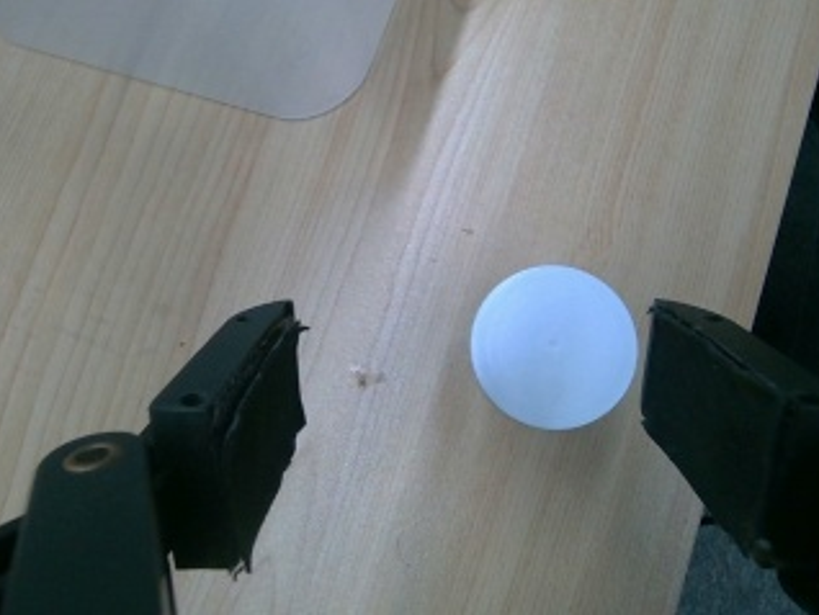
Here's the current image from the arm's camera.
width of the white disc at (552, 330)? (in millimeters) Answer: roughly 40 mm
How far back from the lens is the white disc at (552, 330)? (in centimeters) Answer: roughly 13.9 cm
